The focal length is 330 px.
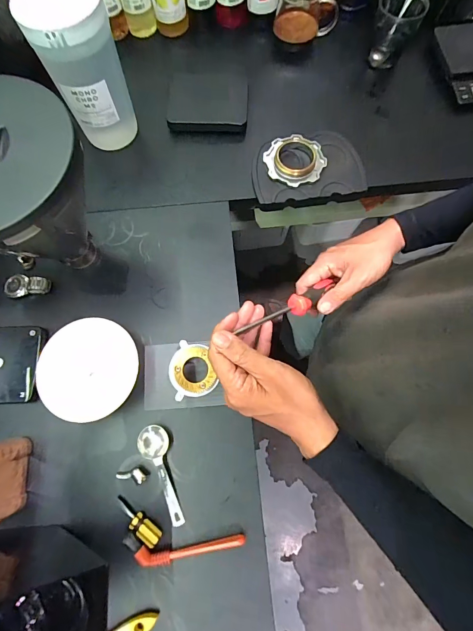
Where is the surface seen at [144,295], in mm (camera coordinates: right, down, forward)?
(-159, -37, 561)

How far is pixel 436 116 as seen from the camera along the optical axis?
26.98 inches

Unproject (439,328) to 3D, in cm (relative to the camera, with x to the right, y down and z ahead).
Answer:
(15.8, 0.9, 26.9)

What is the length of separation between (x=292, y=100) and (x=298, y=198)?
261 millimetres

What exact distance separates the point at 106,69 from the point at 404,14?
603 mm

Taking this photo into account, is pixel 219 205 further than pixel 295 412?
Yes

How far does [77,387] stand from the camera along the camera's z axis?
18.27 inches

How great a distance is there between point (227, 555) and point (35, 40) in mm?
744

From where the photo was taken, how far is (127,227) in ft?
1.906

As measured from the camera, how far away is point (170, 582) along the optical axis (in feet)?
1.522

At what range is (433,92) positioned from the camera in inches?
26.58

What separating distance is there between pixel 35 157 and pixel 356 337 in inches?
15.95

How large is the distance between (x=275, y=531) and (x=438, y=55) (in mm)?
1522

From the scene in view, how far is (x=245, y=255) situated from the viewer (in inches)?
60.05

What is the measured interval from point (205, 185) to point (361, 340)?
40.7 cm

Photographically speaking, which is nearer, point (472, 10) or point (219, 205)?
point (219, 205)

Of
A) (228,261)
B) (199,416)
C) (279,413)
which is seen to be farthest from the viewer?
(228,261)

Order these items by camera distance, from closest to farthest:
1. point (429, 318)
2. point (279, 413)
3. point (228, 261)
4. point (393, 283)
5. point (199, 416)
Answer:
point (429, 318), point (279, 413), point (393, 283), point (199, 416), point (228, 261)

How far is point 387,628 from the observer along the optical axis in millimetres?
1255

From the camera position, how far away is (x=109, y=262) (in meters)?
0.565

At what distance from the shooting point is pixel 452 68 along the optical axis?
661mm

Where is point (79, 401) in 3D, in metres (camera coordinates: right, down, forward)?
(-0.218, 0.116, 0.458)

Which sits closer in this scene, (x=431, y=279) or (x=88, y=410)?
(x=431, y=279)
